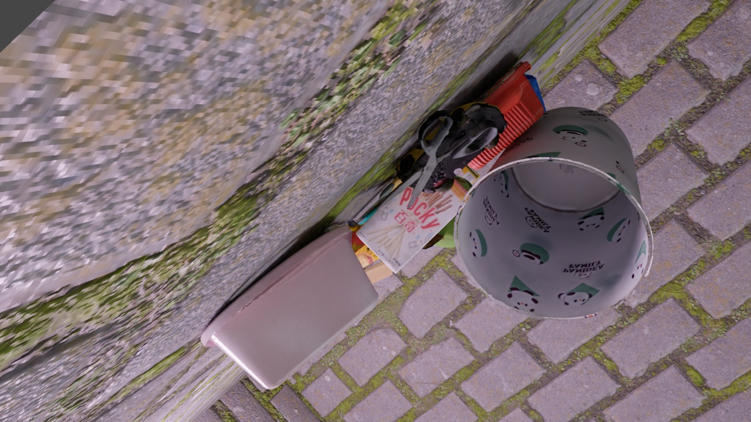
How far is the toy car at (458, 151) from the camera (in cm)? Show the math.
Edge pixels: (402, 183), (491, 104)
Real span ≈ 14.4 cm
Apparent span = √((491 - 402)² + (183 - 104)²) = 119 px
Focal length ≈ 540 px
Distance from the camera = focal length × real span / apparent span = 540 × 14.4 / 119 = 65.3 cm
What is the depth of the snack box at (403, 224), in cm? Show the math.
Edge pixels: (379, 257), (459, 181)
Real span ≈ 15.8 cm
Apparent span = √((459 - 379)² + (257 - 181)²) = 110 px
Distance from the camera = focal length × real span / apparent span = 540 × 15.8 / 110 = 77.6 cm
